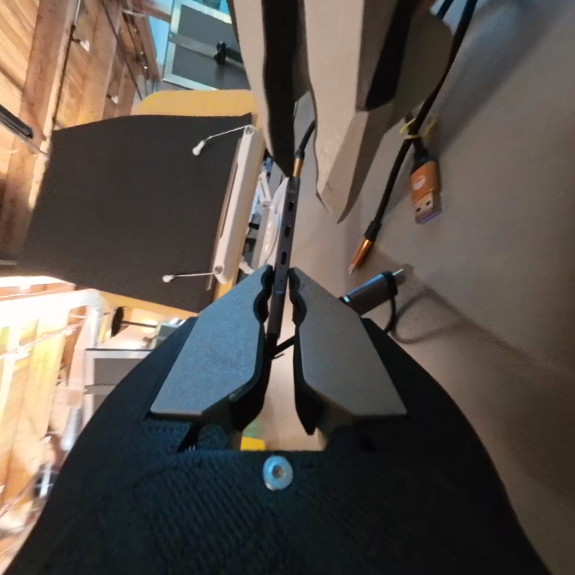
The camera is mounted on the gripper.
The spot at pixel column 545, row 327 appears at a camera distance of 8.4 cm.
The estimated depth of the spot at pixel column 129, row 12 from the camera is 452.3 cm.
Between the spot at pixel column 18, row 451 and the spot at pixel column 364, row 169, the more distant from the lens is the spot at pixel column 18, row 451.
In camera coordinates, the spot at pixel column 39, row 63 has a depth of 318.8 cm.
